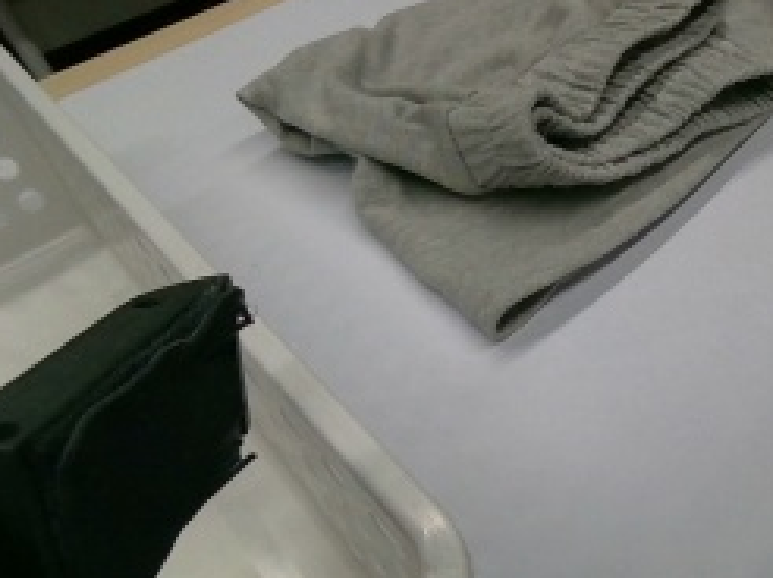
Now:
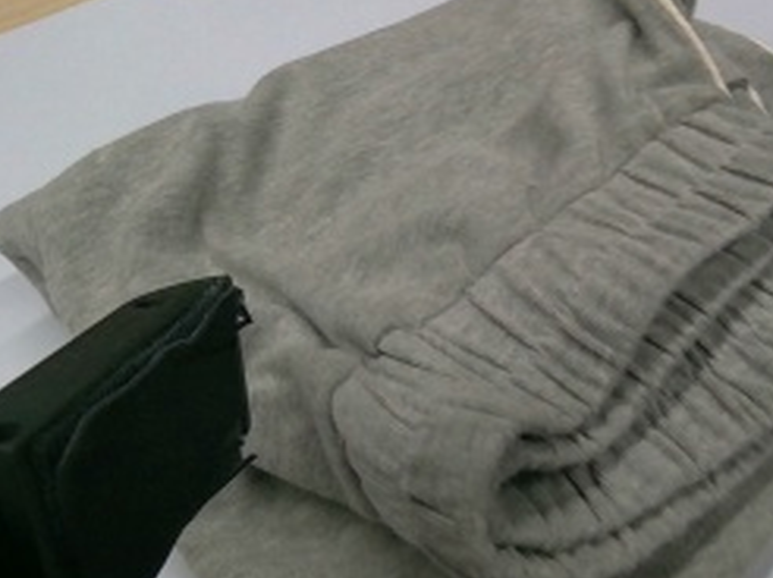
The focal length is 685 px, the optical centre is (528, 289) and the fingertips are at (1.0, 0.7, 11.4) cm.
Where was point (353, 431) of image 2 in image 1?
[460, 123]
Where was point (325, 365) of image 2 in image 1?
[443, 107]
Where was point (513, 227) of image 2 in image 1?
[539, 51]
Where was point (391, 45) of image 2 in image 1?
out of view
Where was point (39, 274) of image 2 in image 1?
[270, 114]
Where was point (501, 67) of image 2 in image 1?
out of view
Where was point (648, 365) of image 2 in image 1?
[616, 94]
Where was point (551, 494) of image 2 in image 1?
[566, 148]
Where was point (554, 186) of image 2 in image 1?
[562, 33]
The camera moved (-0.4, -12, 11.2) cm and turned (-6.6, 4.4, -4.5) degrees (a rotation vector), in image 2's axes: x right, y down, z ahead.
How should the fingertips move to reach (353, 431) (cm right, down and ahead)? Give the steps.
Same point in image 1: (460, 123)
Lens distortion: small
Corrected for the turn = (460, 123) rotated by (6.6, -4.4, 4.5) degrees = (420, 27)
Shift in y = 27 - 431 = -404 px
Pixels from centre = 27 - 289 = -262 px
Depth = (focal length * move down - pixels from centre * move ahead) / shift = (685 * (-12) - (-262) * 11.2) / (-404) = (-8220 - (-2934.4)) / (-404) = -5285.6 / (-404) = 13.1 cm
Right of the camera = (x - centre x) * depth / focal length = (353 - 528) * 13.1 / 685 = -3.3 cm
Down from the camera = (y - centre y) * depth / focal length = (431 - 289) * 13.1 / 685 = 2.7 cm
Offset = (right, down, depth) - fingertips = (-3.3, 2.7, 13.1) - (1.0, 0.7, 11.4) = (-4.3, 2.0, 1.7) cm
Between the fingers? no
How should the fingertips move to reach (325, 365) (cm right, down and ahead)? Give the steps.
Same point in image 1: (443, 107)
Lens distortion: small
Corrected for the turn = (443, 107) rotated by (6.6, -4.4, 4.5) degrees = (403, 8)
Shift in y = 8 - 365 = -357 px
Pixels from centre = 8 - 289 = -281 px
Depth = (focal length * move down - pixels from centre * move ahead) / shift = (685 * (-12) - (-281) * 11.2) / (-357) = (-8220 - (-3147.2)) / (-357) = -5072.8 / (-357) = 14.2 cm
Right of the camera = (x - centre x) * depth / focal length = (325 - 528) * 14.2 / 685 = -4.2 cm
Down from the camera = (y - centre y) * depth / focal length = (365 - 289) * 14.2 / 685 = 1.6 cm
Offset = (right, down, depth) - fingertips = (-4.2, 1.6, 14.2) - (1.0, 0.7, 11.4) = (-5.2, 0.9, 2.8) cm
Between the fingers? no
